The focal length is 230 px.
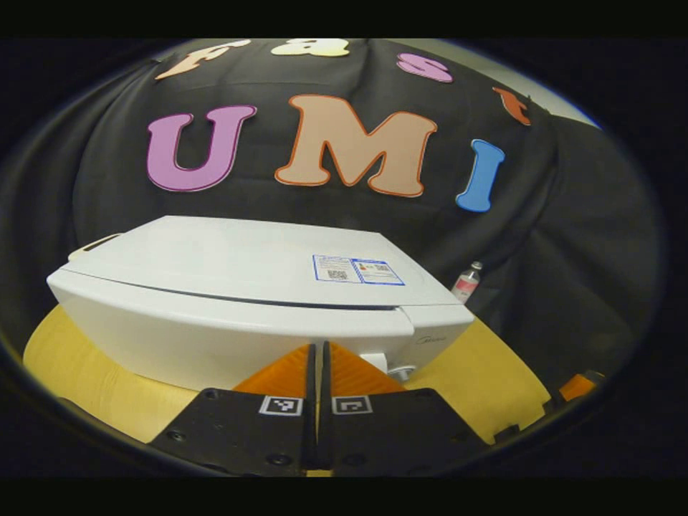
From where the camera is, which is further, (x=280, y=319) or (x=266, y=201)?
(x=266, y=201)

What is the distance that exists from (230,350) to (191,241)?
15.2cm

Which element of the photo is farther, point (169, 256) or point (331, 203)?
point (331, 203)

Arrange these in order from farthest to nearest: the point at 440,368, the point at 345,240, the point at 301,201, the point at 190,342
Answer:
the point at 301,201 → the point at 440,368 → the point at 345,240 → the point at 190,342

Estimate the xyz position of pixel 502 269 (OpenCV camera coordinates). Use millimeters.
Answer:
(594, 43, 702)

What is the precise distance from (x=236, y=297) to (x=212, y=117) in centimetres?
51.6

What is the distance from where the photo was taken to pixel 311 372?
4.07 inches

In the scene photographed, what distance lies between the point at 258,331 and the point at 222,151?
487 millimetres

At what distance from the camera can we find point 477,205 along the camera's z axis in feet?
1.82

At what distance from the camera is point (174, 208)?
448 millimetres

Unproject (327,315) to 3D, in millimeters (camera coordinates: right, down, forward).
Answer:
(-10, 45, 152)

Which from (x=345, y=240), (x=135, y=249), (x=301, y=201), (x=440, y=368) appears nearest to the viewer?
(x=135, y=249)

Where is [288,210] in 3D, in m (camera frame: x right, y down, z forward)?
(-0.127, -0.126, 0.507)

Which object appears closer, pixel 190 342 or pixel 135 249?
pixel 190 342

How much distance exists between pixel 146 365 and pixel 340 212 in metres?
0.50

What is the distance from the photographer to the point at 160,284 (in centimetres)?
13.1

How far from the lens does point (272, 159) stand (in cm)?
44.5

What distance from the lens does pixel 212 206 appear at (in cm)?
46.6

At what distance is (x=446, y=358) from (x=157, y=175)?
0.86 metres

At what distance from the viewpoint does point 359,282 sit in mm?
207

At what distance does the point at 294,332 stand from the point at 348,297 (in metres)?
0.06

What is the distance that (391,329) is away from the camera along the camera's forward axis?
153 millimetres

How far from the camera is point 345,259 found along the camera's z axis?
0.821 feet
